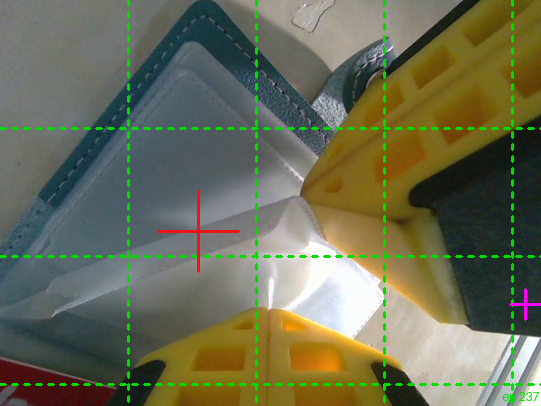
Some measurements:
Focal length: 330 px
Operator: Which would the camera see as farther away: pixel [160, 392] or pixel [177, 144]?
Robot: pixel [177, 144]
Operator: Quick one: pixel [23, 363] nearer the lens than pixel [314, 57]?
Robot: yes
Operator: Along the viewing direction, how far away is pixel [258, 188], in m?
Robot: ~0.098 m
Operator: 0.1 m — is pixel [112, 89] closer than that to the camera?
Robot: yes
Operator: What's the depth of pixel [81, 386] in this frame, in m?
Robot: ~0.080 m
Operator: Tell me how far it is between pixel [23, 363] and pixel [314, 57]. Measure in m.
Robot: ~0.109 m
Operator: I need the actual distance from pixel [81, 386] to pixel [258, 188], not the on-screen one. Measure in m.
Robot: ~0.068 m
